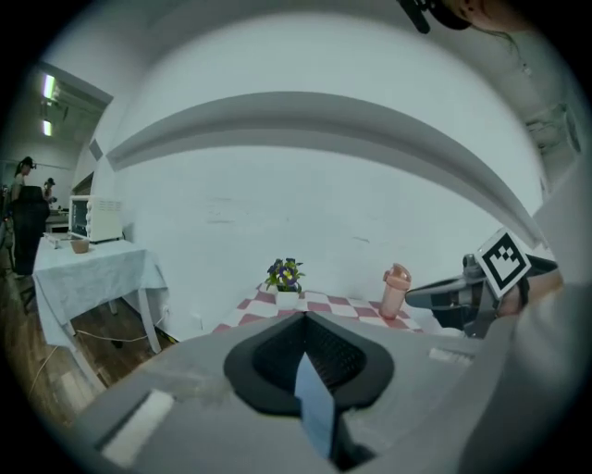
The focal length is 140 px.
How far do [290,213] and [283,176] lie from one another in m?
0.160

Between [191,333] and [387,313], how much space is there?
1051mm

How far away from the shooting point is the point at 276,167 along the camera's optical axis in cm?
54.5

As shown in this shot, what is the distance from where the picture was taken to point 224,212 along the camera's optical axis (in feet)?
1.891

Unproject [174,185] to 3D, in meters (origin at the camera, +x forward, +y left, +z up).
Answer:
(0.596, 0.695, 0.302)

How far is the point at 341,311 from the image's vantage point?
42.6cm

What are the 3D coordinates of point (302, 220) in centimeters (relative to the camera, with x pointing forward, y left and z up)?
(55.0, -1.3, 7.5)

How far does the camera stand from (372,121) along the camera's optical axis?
0.430 m

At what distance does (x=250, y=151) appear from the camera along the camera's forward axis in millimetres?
549

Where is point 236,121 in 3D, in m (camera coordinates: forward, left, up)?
(0.539, 0.313, 0.591)

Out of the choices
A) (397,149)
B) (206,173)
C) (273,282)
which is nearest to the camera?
(273,282)

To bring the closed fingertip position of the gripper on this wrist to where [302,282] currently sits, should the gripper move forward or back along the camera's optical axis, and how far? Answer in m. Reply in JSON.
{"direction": "forward", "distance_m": 0.448}

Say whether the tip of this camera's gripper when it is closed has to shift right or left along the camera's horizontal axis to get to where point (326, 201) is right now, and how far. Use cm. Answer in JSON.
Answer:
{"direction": "right", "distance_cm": 10.4}

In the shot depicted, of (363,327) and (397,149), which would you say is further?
(397,149)

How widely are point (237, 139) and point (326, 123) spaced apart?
0.418 meters

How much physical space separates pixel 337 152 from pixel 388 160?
0.230m

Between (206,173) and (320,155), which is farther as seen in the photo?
(206,173)

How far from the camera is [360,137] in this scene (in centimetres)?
50.1

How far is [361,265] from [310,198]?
0.341 metres

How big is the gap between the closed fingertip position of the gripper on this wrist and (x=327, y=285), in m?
0.475

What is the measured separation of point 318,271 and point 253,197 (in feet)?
1.347

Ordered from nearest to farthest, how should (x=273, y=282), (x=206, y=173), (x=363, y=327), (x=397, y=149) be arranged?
(x=363, y=327)
(x=273, y=282)
(x=397, y=149)
(x=206, y=173)

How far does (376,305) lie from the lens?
48.3 centimetres

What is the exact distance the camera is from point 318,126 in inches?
20.19

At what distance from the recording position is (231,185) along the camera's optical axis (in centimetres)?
56.7

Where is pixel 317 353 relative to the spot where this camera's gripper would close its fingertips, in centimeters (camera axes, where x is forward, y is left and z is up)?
(-2.5, -0.6, -3.0)

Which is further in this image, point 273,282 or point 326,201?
point 326,201
